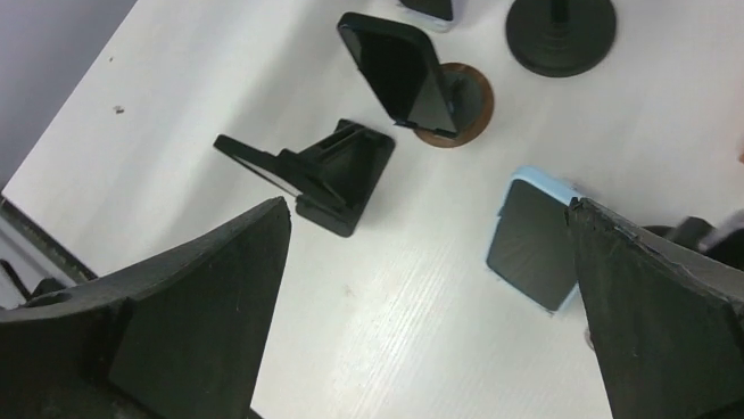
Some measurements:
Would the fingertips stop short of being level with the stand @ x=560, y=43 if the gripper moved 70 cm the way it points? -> No
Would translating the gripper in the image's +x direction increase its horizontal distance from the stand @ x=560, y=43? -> No
